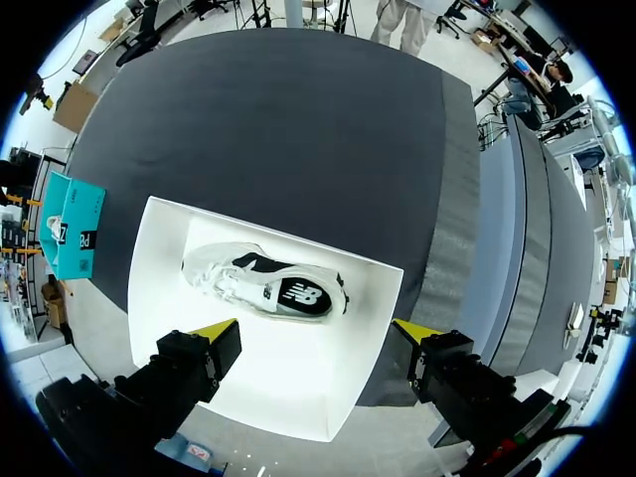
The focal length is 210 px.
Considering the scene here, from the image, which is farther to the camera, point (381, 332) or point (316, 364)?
point (316, 364)

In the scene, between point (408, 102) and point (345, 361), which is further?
point (408, 102)

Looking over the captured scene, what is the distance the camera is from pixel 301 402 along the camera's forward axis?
33.9 cm

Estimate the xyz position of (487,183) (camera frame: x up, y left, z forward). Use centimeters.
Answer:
(16.0, -45.3, 40.1)

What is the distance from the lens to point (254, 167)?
385 mm

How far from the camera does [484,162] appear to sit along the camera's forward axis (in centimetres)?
40.4

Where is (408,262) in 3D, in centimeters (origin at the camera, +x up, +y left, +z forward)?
(-3.7, -18.1, 38.0)

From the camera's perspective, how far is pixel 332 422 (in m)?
0.257

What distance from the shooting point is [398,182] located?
387 mm

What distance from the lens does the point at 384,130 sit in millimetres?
392

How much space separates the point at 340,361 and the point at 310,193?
327mm

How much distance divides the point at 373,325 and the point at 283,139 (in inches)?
14.84

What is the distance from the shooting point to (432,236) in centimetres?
38.3

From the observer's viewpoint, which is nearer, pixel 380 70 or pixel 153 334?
pixel 153 334

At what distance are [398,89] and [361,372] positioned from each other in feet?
2.003

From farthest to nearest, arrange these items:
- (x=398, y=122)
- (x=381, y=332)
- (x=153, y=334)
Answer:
1. (x=398, y=122)
2. (x=153, y=334)
3. (x=381, y=332)

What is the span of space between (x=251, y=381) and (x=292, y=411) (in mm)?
113

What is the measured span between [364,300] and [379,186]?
21.8cm

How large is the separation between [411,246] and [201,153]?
0.488 metres

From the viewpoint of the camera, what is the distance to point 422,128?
15.54 inches

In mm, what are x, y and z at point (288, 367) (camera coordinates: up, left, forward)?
(-246, 55, 365)

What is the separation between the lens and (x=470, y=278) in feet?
1.263

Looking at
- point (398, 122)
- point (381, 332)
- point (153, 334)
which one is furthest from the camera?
point (398, 122)
